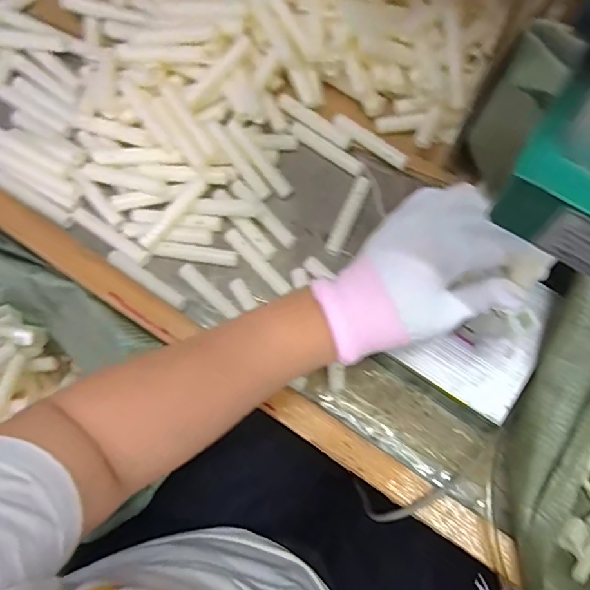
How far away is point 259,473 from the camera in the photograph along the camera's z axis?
514 mm

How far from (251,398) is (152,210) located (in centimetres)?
22.6

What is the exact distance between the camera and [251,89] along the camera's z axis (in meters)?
0.498

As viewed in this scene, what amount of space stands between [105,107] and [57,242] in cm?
13.2

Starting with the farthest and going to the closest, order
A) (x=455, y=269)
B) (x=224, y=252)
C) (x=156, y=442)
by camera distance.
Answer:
(x=224, y=252) → (x=156, y=442) → (x=455, y=269)

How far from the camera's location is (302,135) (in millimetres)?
501

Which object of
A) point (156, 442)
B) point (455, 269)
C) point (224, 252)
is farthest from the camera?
point (224, 252)

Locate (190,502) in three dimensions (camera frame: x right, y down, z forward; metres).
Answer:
(-0.101, 0.202, 0.486)

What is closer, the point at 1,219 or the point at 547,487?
the point at 547,487

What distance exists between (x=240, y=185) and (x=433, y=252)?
247mm

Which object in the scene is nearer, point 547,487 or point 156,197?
point 547,487

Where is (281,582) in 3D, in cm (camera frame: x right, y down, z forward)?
(-1.1, 23.0, 39.0)

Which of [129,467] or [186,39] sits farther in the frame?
[186,39]

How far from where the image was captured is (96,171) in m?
0.484

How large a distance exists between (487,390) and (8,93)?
524mm

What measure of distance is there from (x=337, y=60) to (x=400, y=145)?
0.094 meters

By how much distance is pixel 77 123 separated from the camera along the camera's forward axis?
1.639ft

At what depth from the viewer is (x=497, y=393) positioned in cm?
37.9

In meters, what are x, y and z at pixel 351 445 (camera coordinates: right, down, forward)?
(0.046, 0.122, 0.399)

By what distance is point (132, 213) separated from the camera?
47.9 cm

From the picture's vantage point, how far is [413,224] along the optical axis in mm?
297

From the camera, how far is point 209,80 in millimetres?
486

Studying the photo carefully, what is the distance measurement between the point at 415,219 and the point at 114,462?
0.788ft
